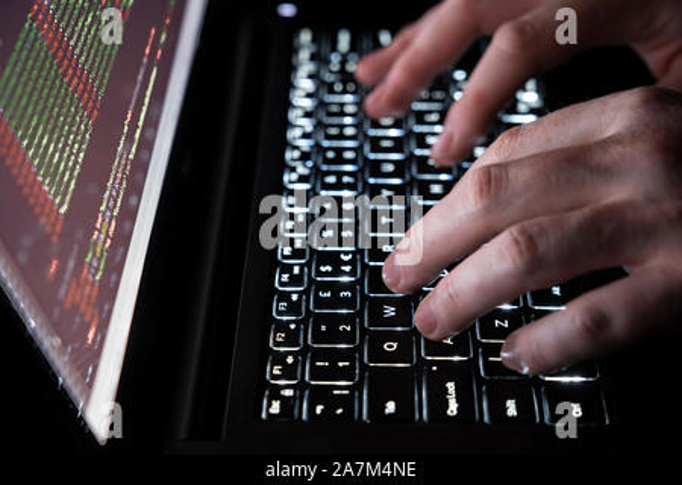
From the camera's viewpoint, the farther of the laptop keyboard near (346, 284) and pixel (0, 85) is the laptop keyboard near (346, 284).
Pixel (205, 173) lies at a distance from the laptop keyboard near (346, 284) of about 128 millimetres.
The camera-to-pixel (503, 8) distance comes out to 613 millimetres.
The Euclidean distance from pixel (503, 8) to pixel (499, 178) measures 196 millimetres.
